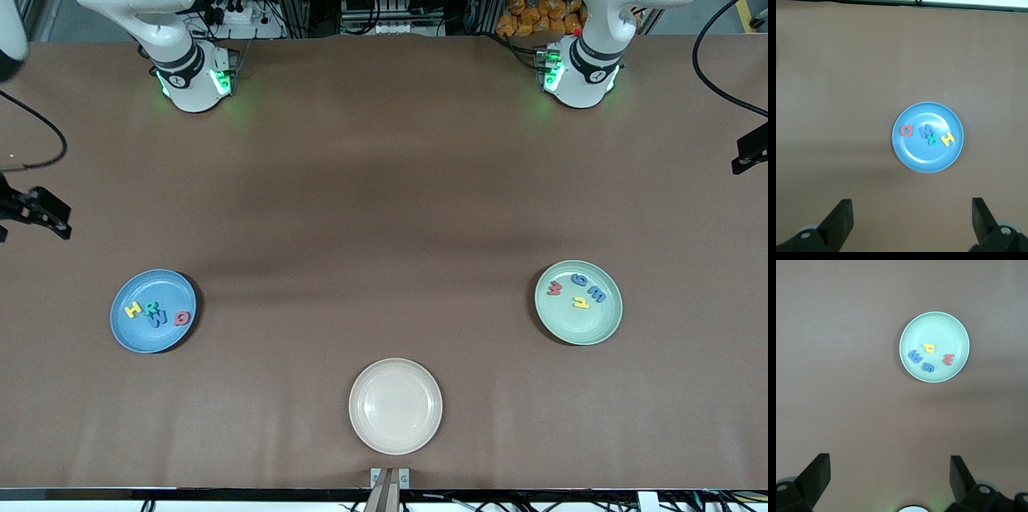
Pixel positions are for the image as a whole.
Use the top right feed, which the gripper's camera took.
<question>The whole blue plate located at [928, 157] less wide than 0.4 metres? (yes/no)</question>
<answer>yes</answer>
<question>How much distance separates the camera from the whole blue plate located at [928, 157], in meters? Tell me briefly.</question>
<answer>Maybe 0.582 metres.</answer>
